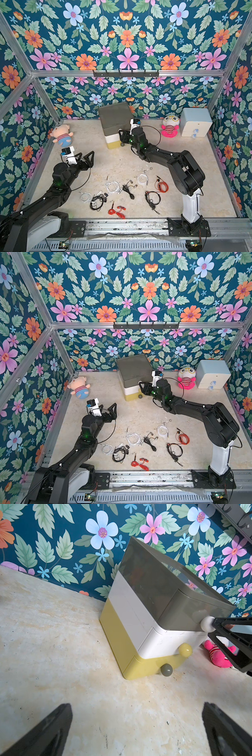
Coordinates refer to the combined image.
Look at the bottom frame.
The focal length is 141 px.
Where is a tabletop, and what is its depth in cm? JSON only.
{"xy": [32, 657], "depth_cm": 24.7}
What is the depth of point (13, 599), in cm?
31.3
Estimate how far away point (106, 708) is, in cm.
24.6
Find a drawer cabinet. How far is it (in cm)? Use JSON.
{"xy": [130, 608], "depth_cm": 29.0}
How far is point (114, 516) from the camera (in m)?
0.389
